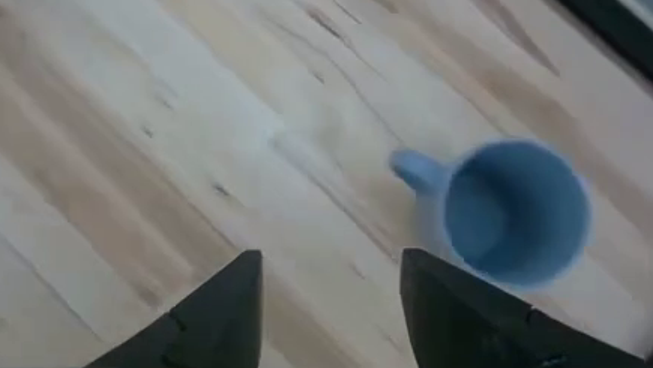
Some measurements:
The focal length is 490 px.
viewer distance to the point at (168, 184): 376 mm
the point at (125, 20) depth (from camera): 386 mm
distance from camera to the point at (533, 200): 346 mm
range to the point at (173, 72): 385 mm
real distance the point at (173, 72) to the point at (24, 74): 123 mm
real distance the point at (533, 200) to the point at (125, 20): 343 mm
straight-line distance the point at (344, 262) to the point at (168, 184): 151 mm
